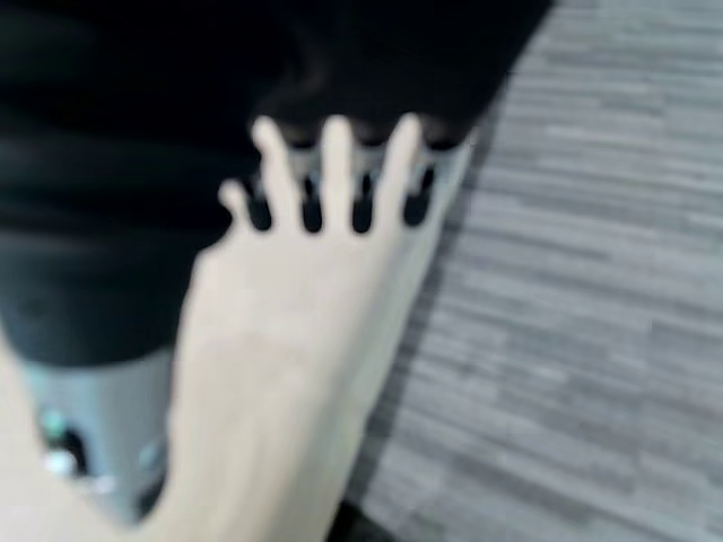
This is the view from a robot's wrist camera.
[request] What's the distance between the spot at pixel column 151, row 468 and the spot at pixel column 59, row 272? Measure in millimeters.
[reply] Roughly 115 millimeters
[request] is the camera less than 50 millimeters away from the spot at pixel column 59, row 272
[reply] No
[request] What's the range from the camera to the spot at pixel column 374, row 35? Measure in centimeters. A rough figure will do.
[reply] Roughly 6 centimeters
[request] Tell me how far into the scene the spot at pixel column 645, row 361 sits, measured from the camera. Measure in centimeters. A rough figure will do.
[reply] Roughly 57 centimeters
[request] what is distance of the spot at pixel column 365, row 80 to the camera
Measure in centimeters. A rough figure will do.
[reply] Roughly 7 centimeters
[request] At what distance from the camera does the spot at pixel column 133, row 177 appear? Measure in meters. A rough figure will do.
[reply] Roughly 0.07 meters
